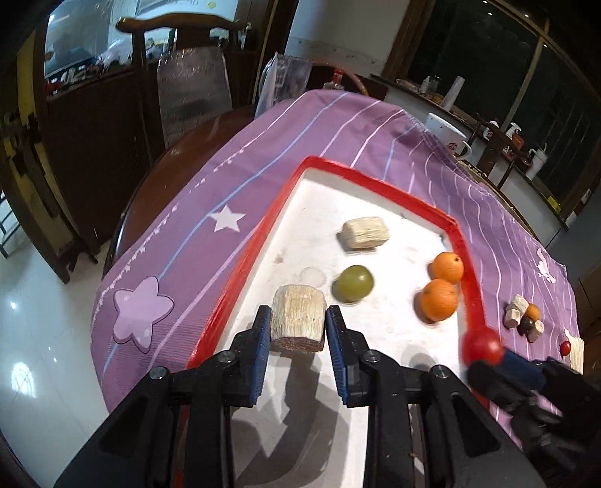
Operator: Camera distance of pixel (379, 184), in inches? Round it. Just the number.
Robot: 9
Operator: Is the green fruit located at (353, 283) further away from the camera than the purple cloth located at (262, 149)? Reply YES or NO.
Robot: NO
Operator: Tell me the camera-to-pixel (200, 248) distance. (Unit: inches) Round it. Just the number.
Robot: 7
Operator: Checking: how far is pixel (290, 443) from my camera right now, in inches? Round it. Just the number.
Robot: 4
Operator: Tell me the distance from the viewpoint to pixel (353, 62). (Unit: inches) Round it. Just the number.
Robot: 46
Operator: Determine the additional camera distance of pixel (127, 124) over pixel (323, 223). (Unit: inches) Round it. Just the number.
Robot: 13
